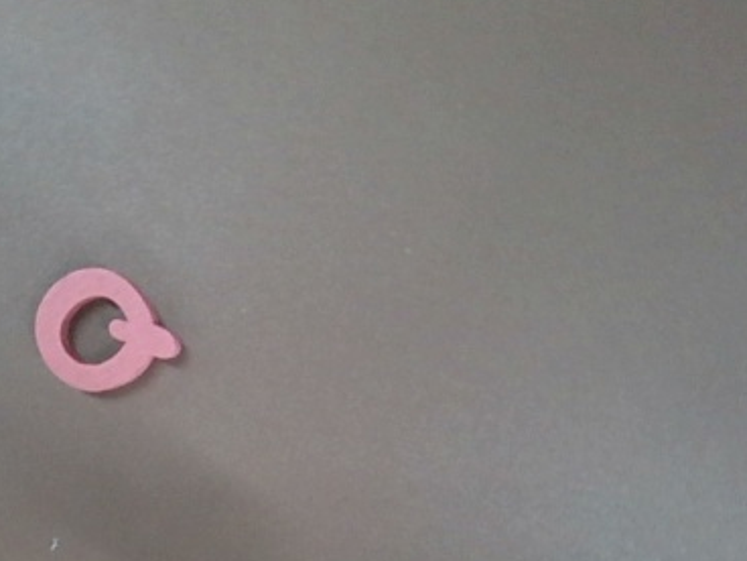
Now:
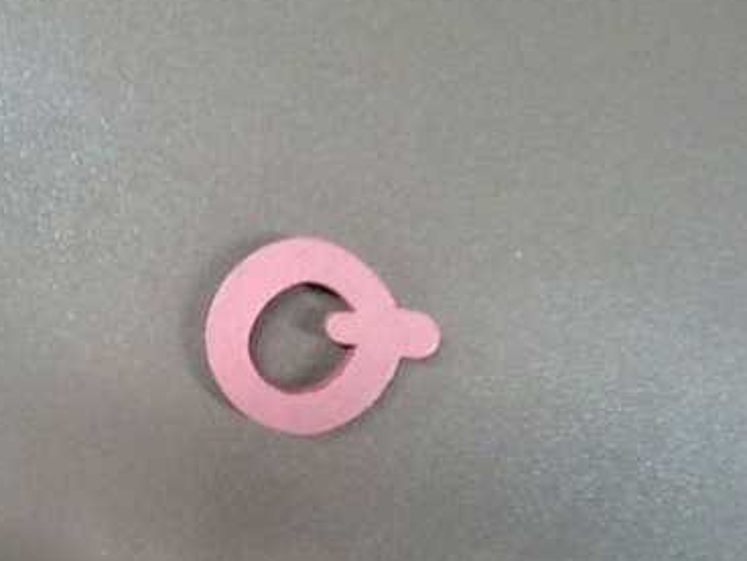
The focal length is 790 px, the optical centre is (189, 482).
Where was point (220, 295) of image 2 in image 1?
[48, 294]
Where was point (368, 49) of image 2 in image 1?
[163, 165]
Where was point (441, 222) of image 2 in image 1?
[191, 277]
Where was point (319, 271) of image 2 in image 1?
[110, 291]
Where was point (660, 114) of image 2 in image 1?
[329, 240]
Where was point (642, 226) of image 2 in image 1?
[310, 305]
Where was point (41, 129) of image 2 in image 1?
out of view
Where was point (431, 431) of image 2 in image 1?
[166, 404]
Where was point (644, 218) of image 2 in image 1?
[312, 300]
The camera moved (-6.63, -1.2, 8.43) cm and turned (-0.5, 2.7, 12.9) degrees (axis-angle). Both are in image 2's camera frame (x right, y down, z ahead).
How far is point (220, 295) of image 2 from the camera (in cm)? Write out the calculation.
Match in image 1: (48, 294)
Lens distortion: small
Without the rotation = (48, 294) rotated by (0.5, -2.7, -12.9) degrees = (-31, 326)
Parallax in x = -31 - 220 = -251 px
Pixels from centre = -31 - 189 = -220 px
Depth = (focal length · move right - pixels from centre · move ahead) / parallax = (790 · (-6.63) - (-220) · 8.43) / (-251) = (-5237.7 - (-1854.6)) / (-251) = -3383.1 / (-251) = 13.5 cm
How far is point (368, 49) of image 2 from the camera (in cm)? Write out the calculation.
Match in image 1: (163, 165)
Lens distortion: small
Without the rotation = (163, 165) rotated by (0.5, -2.7, -12.9) degrees = (54, 174)
Parallax in x = 54 - 368 = -314 px
Pixels from centre = 54 - 189 = -135 px
Depth = (focal length · move right - pixels from centre · move ahead) / parallax = (790 · (-6.63) - (-135) · 8.43) / (-314) = (-5237.7 - (-1138.05)) / (-314) = -4099.65 / (-314) = 13.1 cm
